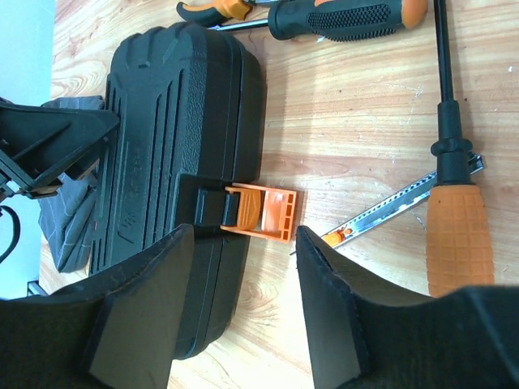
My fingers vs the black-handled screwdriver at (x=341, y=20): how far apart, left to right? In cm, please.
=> 5.5 cm to the right
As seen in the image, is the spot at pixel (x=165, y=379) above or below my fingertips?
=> below
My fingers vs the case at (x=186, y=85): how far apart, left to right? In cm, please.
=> 3.8 cm to the left
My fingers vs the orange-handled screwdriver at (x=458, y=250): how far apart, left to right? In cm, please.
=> 9.5 cm to the right
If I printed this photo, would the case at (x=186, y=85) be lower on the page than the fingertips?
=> no
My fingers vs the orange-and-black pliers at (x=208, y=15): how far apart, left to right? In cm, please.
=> 3.6 cm to the left
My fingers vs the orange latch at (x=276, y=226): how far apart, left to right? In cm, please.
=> 2.0 cm to the right
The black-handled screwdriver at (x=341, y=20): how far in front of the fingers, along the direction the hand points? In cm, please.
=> 10.9 cm
